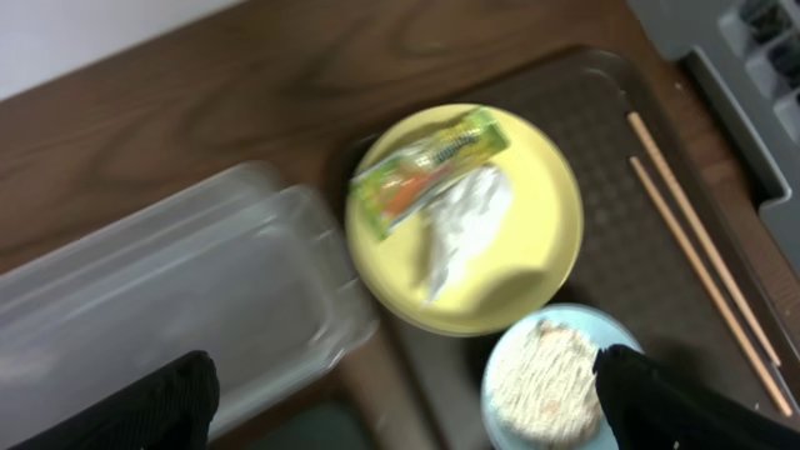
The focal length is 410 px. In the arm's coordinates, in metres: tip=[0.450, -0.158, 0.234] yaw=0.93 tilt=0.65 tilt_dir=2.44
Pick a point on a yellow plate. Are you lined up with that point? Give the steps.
Yellow plate: pixel (518, 274)
Spot straight below the gripper: (388, 322)
Gap right in the picture ≈ 0.106 m
Gap up in the picture ≈ 0.040 m
Picture right, in the arm's axes = (cos(yaw), sin(yaw)) = (cos(0.93), sin(0.93)) = (0.598, 0.802)
Picture up, in the arm's axes = (-sin(yaw), cos(yaw)) = (-0.802, 0.598)
Move = gap right · picture right + gap up · picture up = 0.106 · (0.598, 0.802) + 0.040 · (-0.802, 0.598) = (0.031, 0.109) m
New position = tip + move = (0.450, -0.158) + (0.031, 0.109) = (0.481, -0.049) m
Length of the move = √(0.031² + 0.109²) = 0.113 m
Lined up (within 0.02 m)? 0.113 ≥ 0.02, so no
